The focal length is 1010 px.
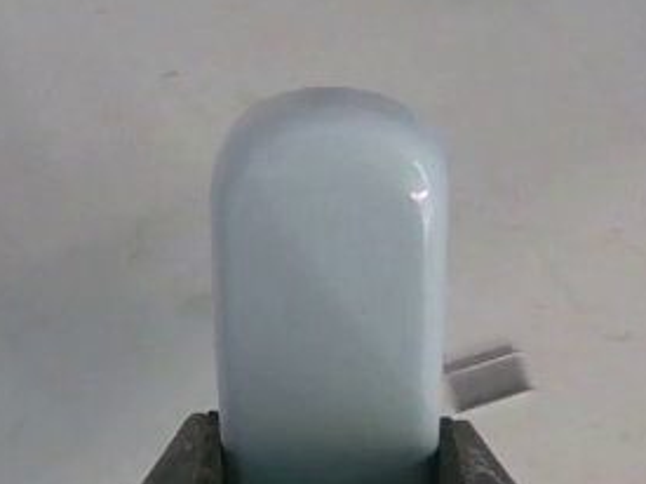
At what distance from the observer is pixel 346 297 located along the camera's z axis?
119mm

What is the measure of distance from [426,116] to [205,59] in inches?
2.96

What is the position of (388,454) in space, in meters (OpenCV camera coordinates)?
(0.008, 0.027, 0.124)

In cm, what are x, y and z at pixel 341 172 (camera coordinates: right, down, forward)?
(0.2, -0.8, 11.5)

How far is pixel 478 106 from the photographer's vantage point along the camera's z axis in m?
0.348

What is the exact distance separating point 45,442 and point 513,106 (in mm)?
190

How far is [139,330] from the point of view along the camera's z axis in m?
0.294

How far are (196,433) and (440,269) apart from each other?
1.56 inches

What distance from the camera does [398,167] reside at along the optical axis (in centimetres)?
11.5

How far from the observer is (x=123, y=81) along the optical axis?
1.054ft

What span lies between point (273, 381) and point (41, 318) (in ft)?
0.603

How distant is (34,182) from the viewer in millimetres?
303

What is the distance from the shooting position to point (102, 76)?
320mm

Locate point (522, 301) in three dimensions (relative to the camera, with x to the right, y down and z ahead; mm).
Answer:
(65, 20, 326)

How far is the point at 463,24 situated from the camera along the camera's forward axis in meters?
0.359

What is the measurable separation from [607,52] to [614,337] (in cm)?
10.8

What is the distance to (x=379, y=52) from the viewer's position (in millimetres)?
347
